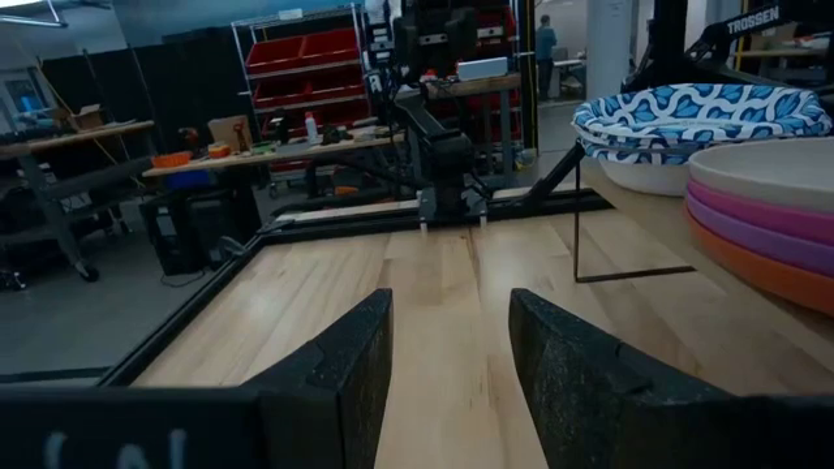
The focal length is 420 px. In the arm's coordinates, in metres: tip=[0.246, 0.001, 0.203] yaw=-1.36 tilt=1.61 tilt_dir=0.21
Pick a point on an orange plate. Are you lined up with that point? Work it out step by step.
Orange plate: at (795, 284)
Spot straight below the gripper: below the picture
Offset right in the picture ≈ 0.143 m
Offset up in the picture ≈ 0.062 m
Picture right, in the arm's axes = (cos(yaw), sin(yaw)) = (cos(-1.36), sin(-1.36)) = (0.209, -0.978)
Picture up, in the arm's axes = (-sin(yaw), cos(yaw)) = (0.978, 0.209)
Move = offset right × picture right + offset up × picture up = 0.143 × (0.209, -0.978) + 0.062 × (0.978, 0.209) = (0.091, -0.127) m
Target = tip + move = (0.246, 0.001) + (0.091, -0.127) = (0.337, -0.126) m
Distance to move = √(0.091² + (-0.127)²) = 0.156 m
Lined up (within 0.02 m)? 0.156 ≥ 0.02, so no
